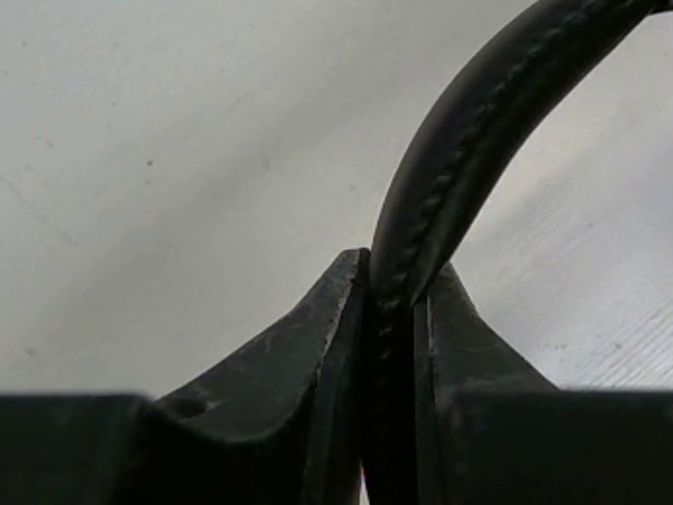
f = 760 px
Which has the larger distance to the camera, the surface at (x=176, y=382) or the padded headband seen at (x=488, y=124)? Use a full sentence. -> When the surface at (x=176, y=382) and the padded headband seen at (x=488, y=124) are compared by camera distance, the farther is the surface at (x=176, y=382).
Depth estimate for the surface at (x=385, y=29), please. No need to be exact. Use a full sentence. -> The camera is separated from the surface at (x=385, y=29) by 47 cm.
How far from the camera would you say the surface at (x=523, y=364) is? No need to be exact. Use a full sentence. -> The distance from the camera to the surface at (x=523, y=364) is 9 cm.
Which has the larger depth value, the surface at (x=29, y=351) or the surface at (x=383, y=376)? Use a full sentence. -> Of the two, the surface at (x=29, y=351) and the surface at (x=383, y=376), the farther is the surface at (x=29, y=351).
